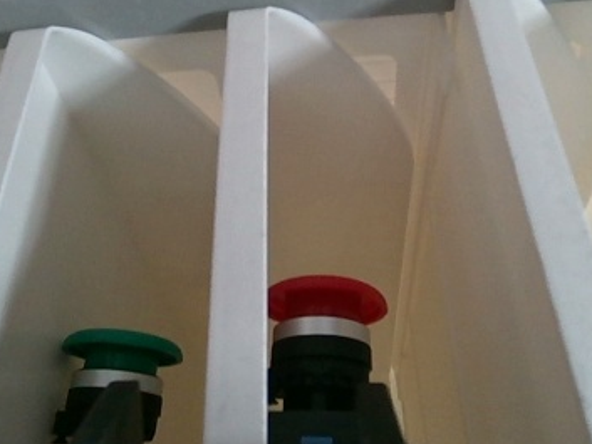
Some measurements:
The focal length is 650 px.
Where in the image can you see a red-capped button? It may not be in the frame, in which case answer "NOT_FOUND".
Answer: 326,302
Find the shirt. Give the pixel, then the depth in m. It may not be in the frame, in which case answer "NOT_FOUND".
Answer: NOT_FOUND
Where in the image can you see a white drawer lip? It may not be in the frame, in which case answer "NOT_FOUND".
Answer: 242,198
From the green-capped button at 123,354, how far is the spot at 210,401? It may not be in the frame, in which case answer "NOT_FOUND".
Answer: 0.090 m.
Taking depth into account, what's the distance between the spot at 465,92 and the spot at 508,411?
Answer: 0.088 m.
